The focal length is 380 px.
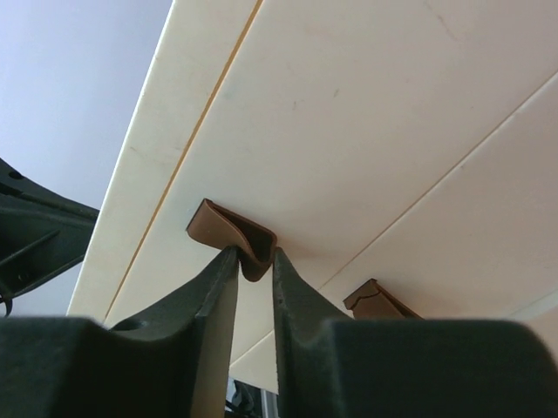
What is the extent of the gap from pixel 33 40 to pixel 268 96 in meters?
0.623

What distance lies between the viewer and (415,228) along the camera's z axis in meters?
0.131

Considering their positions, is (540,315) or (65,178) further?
(65,178)

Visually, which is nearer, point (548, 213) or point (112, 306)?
point (548, 213)

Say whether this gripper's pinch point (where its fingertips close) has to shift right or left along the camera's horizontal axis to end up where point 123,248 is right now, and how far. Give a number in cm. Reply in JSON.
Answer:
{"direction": "left", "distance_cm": 5.8}

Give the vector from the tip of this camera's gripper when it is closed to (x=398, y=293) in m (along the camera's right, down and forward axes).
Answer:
(0.059, 0.016, 0.006)

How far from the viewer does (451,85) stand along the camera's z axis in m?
0.098

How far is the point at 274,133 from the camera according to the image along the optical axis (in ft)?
0.372

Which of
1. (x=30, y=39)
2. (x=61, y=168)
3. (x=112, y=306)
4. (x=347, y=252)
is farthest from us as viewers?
(x=61, y=168)

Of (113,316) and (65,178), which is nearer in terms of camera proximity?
(113,316)

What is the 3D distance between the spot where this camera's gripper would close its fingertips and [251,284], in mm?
20

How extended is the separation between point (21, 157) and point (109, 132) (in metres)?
0.150

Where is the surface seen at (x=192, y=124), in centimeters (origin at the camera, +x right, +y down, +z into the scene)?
(-2.7, -2.6, 11.5)

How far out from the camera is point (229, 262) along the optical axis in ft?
0.402

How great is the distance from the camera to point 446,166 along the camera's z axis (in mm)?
114

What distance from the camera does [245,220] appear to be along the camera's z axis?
0.137m

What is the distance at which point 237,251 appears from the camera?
0.139 meters

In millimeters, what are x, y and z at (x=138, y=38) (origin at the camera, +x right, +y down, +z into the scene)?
(-220, -266, 574)

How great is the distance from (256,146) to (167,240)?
0.062 m

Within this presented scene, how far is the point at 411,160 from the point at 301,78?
0.137 ft

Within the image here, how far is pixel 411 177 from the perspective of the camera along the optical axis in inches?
4.64

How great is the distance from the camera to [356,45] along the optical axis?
94 mm

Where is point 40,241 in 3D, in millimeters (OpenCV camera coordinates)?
(-147, 20, 225)

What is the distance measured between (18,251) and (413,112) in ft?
0.786

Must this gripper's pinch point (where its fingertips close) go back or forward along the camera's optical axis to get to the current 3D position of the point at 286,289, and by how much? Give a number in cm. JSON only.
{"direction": "back", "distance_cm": 5.1}

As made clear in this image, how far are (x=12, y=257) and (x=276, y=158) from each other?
0.202 m

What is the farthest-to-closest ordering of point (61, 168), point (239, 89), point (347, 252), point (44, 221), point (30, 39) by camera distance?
point (61, 168)
point (30, 39)
point (44, 221)
point (347, 252)
point (239, 89)
